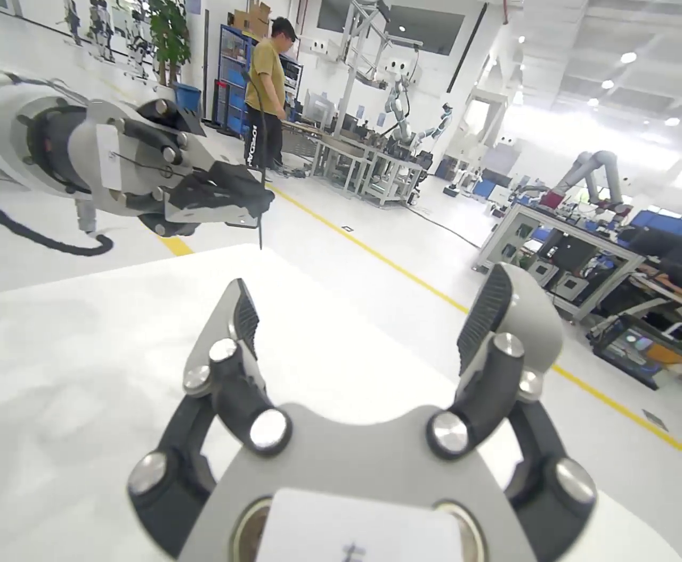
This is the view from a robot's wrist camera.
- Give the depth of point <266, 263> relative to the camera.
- I'd estimate 24.2 in.
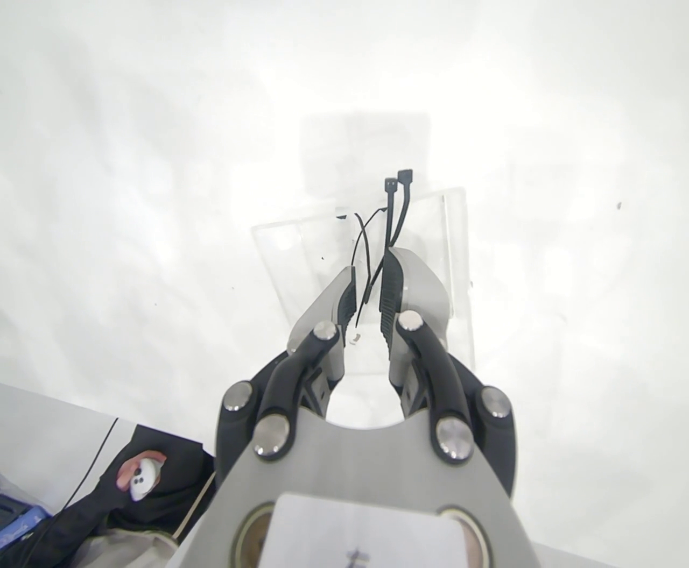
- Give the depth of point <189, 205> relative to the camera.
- I'd estimate 6.0 in.
